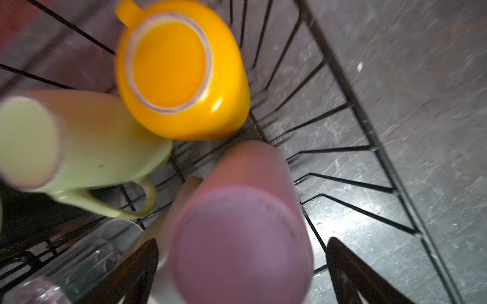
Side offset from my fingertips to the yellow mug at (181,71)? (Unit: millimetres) 34 mm left.
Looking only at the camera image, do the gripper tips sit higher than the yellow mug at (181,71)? No.
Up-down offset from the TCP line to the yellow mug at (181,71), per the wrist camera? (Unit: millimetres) 82 mm up.
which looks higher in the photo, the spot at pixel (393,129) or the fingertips The spot at pixel (393,129).
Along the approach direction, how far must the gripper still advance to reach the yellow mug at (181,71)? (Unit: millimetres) Approximately 43 mm.
